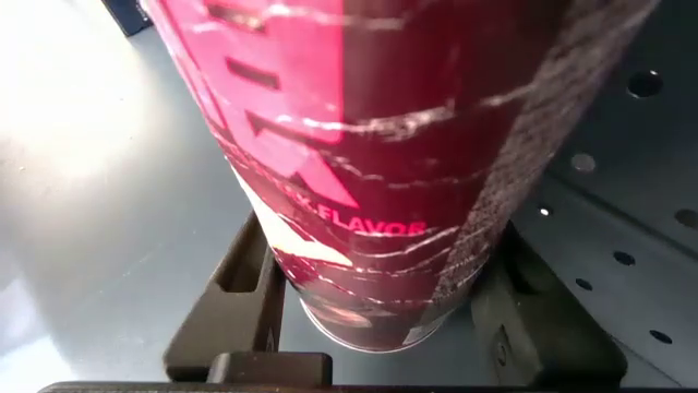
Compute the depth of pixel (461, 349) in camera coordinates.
approximately 13.3 centimetres

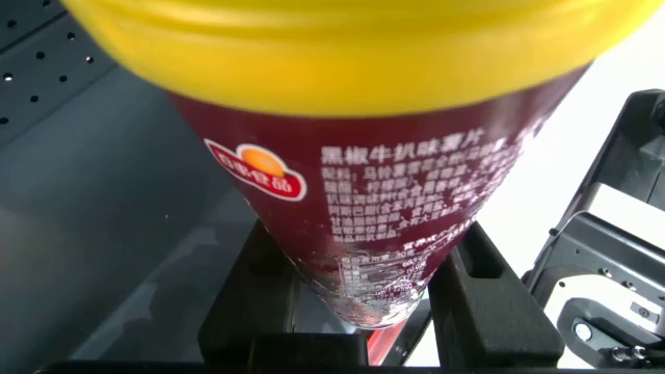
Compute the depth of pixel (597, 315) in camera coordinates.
approximately 35.4 centimetres

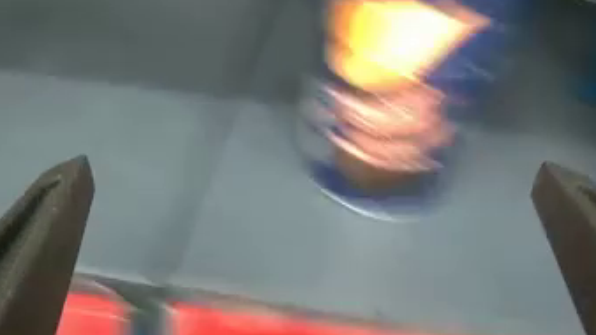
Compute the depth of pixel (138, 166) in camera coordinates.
approximately 27.1 centimetres

